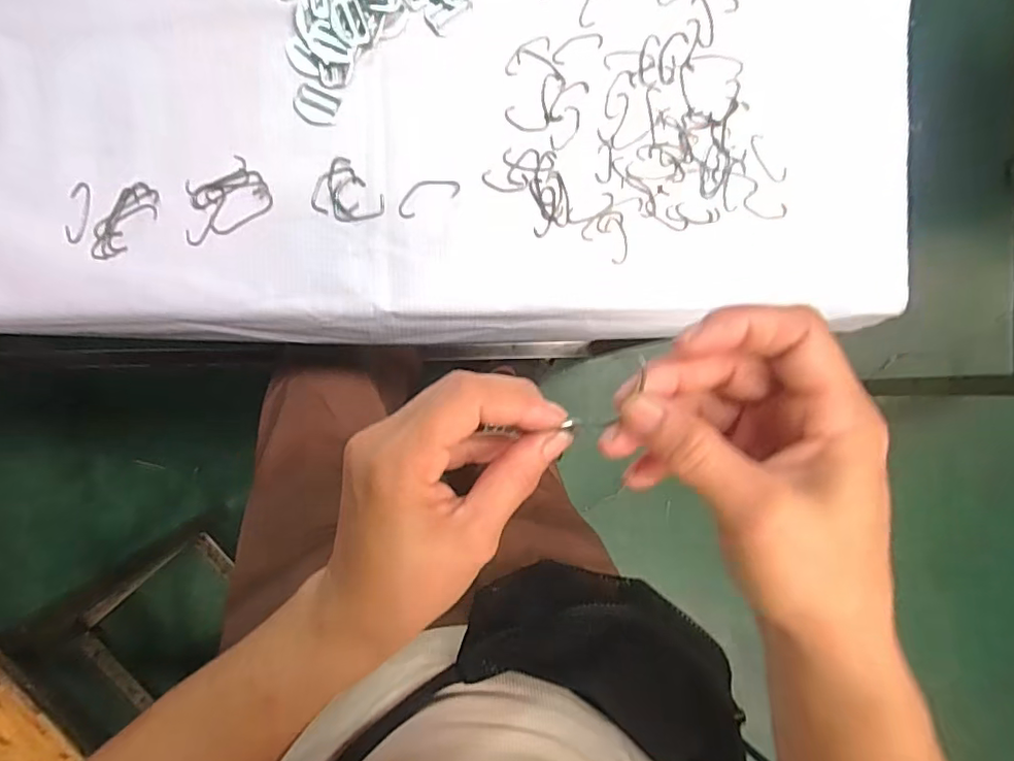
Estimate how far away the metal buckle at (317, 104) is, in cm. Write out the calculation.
Endpoints: (294, 96), (338, 111)
Real span ~ 3.2 cm
Span in the image = sqrt((338 - 294)**2 + (111 - 96)**2) = 46 px
Focal length ~ 580 px
Depth = focal length * real span / span in the image = 580 * 3.2 / 46 = 40.3 cm
